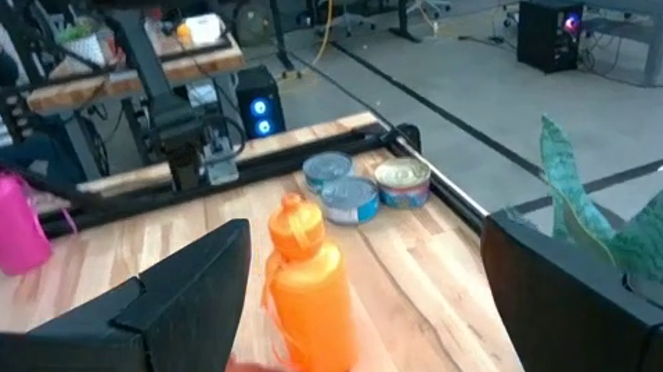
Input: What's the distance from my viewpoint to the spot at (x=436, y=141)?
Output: That's 275.3 cm.
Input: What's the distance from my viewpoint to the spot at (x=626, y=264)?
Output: That's 31.6 cm.
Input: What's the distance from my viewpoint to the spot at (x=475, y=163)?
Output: That's 246.1 cm.
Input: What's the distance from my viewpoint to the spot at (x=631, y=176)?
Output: That's 214.7 cm.
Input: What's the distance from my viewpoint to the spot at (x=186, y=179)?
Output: That's 78.3 cm.
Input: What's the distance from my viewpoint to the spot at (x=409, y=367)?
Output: That's 45.6 cm.
